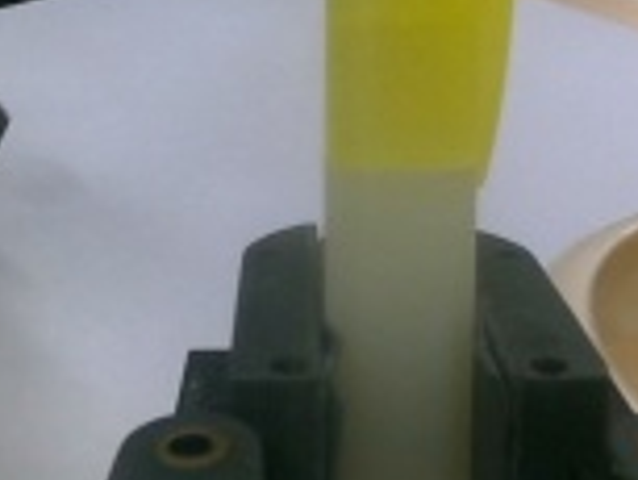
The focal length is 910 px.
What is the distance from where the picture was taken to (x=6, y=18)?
0.544 metres

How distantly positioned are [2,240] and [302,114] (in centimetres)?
15.1

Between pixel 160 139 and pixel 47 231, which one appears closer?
pixel 47 231

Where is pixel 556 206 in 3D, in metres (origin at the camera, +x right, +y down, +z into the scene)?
(0.093, -0.013, 0.359)

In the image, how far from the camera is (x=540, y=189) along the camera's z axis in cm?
36.9

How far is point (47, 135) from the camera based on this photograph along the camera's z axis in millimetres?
416

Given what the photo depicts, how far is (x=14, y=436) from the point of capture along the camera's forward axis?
10.31 inches

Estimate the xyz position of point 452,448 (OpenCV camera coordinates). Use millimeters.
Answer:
(12, 19, 82)

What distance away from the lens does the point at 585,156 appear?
1.276ft

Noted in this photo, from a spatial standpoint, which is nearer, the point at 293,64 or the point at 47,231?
the point at 47,231

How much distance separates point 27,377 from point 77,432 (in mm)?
31

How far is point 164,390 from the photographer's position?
277 millimetres

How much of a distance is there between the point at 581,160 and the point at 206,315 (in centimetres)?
18.0

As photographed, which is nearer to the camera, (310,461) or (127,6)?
(310,461)

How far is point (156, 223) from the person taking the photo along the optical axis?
1.158 ft

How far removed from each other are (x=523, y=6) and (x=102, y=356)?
1.168ft

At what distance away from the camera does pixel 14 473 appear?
25.0 centimetres

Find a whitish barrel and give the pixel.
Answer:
(414,60)
